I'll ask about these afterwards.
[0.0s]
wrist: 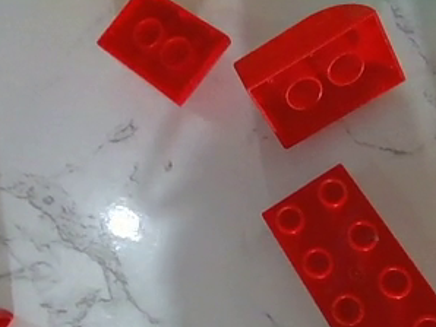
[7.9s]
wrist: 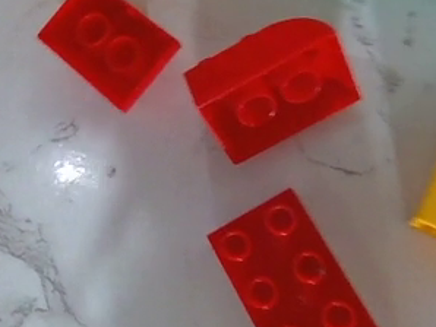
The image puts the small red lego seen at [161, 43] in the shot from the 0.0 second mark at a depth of 22.7 centimeters.
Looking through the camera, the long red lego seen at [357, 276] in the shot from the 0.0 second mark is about 17.4 centimeters away.
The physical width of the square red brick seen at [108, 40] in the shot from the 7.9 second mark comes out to 3.1 centimeters.
